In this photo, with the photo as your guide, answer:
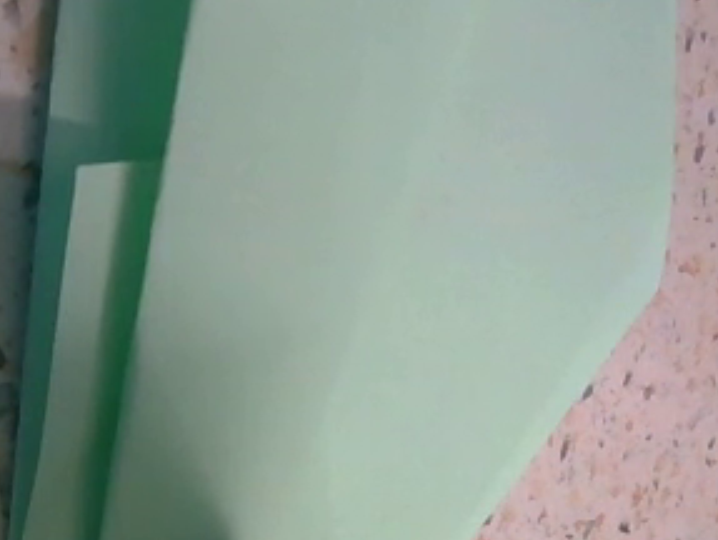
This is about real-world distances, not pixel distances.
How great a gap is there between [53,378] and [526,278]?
0.06 m

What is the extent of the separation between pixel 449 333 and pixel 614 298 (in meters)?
0.03

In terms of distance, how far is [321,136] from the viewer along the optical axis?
9.0cm

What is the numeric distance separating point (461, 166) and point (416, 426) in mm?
28

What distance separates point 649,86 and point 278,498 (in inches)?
3.01

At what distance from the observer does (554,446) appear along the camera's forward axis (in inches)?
5.27

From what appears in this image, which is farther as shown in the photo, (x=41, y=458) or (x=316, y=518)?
(x=316, y=518)

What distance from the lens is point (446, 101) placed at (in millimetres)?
104

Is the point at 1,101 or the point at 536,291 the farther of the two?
the point at 536,291

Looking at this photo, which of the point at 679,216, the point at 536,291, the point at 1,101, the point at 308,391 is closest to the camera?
the point at 1,101

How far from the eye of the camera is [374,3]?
92 millimetres

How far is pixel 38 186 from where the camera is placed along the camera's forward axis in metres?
0.08

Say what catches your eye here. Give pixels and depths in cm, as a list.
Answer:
- paper (411, 113): 9.9 cm

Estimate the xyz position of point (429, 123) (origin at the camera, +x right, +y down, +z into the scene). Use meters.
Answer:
(0.007, -0.015, 0.102)

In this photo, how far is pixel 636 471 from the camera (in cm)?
15.0

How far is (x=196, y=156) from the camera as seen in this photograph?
0.08 meters

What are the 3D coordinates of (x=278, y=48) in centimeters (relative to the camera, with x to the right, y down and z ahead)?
(-0.7, -1.9, 8.5)

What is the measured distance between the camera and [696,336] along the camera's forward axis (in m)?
0.16
